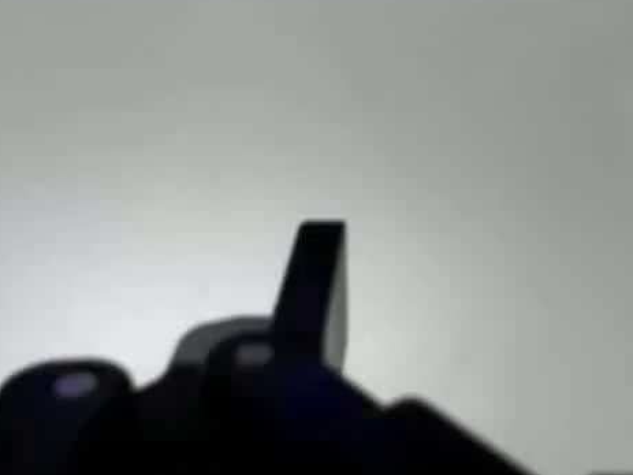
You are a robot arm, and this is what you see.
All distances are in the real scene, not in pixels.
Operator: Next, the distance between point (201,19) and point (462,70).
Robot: Straight line: 0.140 m.
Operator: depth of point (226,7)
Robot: I'd estimate 0.526 m.
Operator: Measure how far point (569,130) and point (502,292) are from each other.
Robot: 0.091 m or so.
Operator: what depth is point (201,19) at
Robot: 0.530 m.
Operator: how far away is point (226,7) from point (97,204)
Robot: Best guess: 0.127 m.
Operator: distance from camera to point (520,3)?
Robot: It's 0.495 m away.
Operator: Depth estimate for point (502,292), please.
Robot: About 0.518 m.
